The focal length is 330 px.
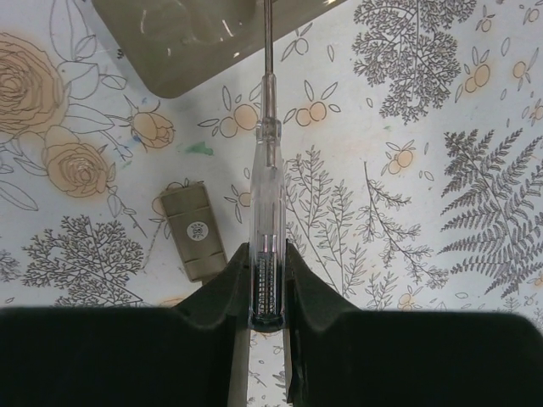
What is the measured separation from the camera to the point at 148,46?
0.459 ft

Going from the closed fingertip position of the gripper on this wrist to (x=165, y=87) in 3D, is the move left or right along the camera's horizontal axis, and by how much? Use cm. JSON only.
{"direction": "left", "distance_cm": 4.6}

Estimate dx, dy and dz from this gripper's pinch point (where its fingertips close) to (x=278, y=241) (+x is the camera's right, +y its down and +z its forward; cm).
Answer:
(0.4, -0.8, -3.7)

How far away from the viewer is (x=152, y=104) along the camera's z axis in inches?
5.90

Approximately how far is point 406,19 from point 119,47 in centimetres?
13.4

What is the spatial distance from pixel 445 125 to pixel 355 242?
84 millimetres

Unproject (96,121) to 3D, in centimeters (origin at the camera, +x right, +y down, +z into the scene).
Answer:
(-7.8, -3.8, 14.7)

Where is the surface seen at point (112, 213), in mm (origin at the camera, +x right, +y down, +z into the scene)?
(-79, 3, 165)

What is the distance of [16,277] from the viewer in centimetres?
16.7

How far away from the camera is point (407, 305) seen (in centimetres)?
23.9

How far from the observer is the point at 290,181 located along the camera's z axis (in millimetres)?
180

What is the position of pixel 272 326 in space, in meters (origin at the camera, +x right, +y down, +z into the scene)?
(0.000, 0.037, 0.104)

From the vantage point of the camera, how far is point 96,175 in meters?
0.16

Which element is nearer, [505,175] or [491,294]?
[505,175]

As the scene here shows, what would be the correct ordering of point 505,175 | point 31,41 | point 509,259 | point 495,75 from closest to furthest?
1. point 31,41
2. point 495,75
3. point 505,175
4. point 509,259

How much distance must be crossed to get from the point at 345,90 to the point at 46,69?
0.439ft

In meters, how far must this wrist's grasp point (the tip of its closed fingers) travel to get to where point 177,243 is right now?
0.06

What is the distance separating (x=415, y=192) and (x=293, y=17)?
12.1 centimetres

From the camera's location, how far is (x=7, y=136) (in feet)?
0.47

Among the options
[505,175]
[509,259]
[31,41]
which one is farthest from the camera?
[509,259]

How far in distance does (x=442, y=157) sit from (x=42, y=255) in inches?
8.83

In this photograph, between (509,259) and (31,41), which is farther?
(509,259)

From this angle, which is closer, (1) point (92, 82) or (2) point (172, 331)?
(2) point (172, 331)

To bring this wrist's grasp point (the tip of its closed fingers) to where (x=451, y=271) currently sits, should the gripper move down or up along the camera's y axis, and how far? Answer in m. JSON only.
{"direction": "down", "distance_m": 0.027}

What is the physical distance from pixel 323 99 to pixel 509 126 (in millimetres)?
121

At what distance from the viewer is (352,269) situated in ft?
0.70

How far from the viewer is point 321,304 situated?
8.0 centimetres
